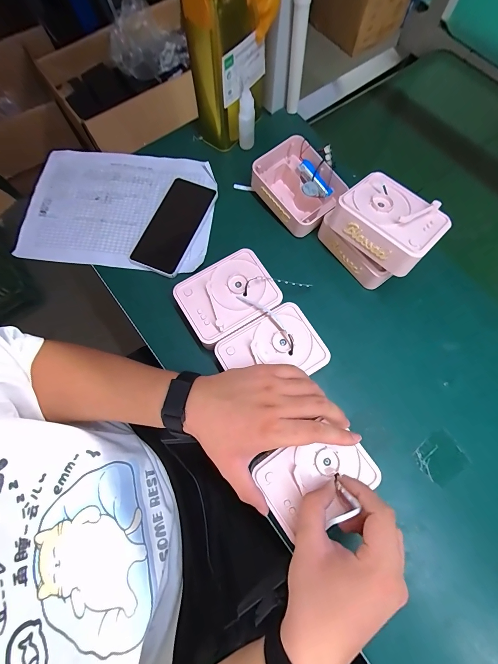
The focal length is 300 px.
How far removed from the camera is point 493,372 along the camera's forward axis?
0.409 m

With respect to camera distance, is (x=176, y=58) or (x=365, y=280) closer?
(x=365, y=280)

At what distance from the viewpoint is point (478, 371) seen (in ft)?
1.345

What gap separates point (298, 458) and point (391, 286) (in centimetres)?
28.8

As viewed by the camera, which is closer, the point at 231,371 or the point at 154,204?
the point at 231,371

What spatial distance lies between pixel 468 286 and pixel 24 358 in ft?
2.112

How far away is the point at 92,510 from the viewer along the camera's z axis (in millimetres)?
330

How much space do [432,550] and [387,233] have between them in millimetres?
381

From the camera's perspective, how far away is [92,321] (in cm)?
110.4

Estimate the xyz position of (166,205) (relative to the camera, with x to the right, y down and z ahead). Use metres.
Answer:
(-0.133, -0.203, 0.483)

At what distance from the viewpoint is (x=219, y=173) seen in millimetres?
515

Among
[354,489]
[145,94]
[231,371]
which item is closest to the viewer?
[354,489]

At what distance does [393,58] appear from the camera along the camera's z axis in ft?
2.346

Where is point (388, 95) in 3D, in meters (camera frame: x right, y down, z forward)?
(0.313, -0.532, 0.676)

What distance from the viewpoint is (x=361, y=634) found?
0.816 feet

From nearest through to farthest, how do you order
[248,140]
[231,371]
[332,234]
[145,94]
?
[231,371], [332,234], [248,140], [145,94]

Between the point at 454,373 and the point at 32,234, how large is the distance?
644 millimetres

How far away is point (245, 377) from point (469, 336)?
33.7 centimetres

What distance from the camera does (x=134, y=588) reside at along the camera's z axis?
1.084 feet

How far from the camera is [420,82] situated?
66.6 centimetres

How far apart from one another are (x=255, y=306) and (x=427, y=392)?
26.1cm

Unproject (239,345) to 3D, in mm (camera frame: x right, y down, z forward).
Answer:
(-12, 17, 382)

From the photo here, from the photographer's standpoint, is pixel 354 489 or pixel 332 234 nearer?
pixel 354 489
